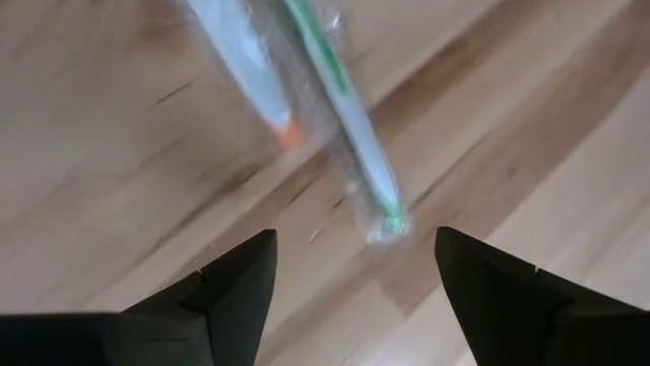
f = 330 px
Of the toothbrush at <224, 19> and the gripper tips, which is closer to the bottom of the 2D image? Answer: The gripper tips
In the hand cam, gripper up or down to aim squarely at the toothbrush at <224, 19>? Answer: up
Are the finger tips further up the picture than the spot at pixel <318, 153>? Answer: No
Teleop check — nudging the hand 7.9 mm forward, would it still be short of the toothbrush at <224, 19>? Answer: Yes
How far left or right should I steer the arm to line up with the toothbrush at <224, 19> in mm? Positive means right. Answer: -44
